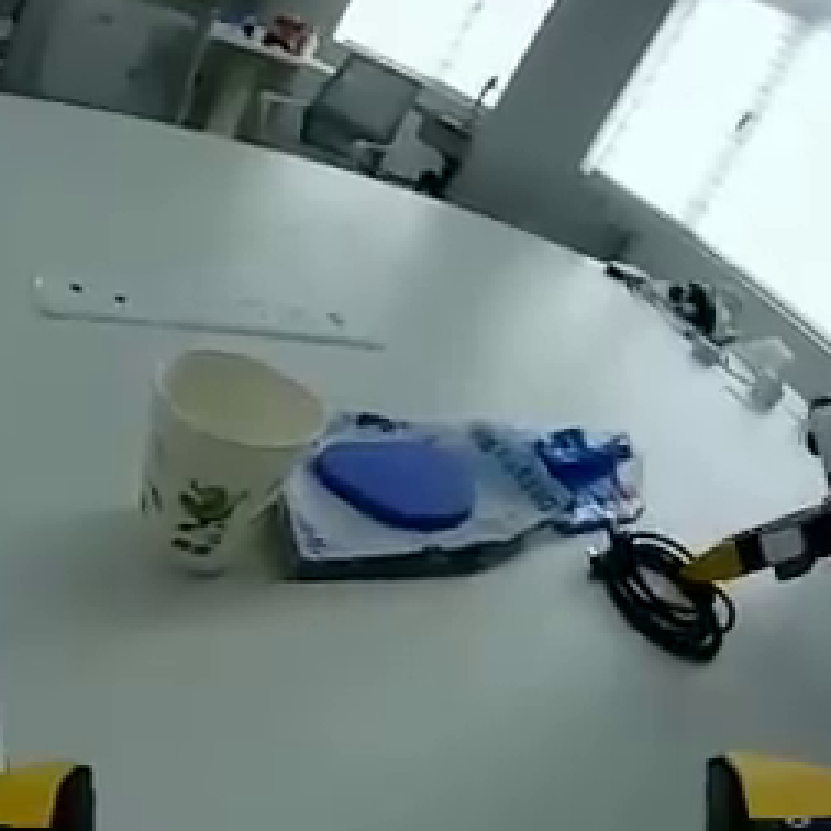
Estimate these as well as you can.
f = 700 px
Operator: If you measured the paper cup located at x=199, y=489 with a tape, what would you get along its longest side? A rough figure will do. Reply in plain English.
Robot: Roughly 0.09 m.
Operator: How far should the jaws open to grab the paper cup located at x=199, y=489? A rough figure will do. Reply in plain English.
Robot: 0.06 m wide.
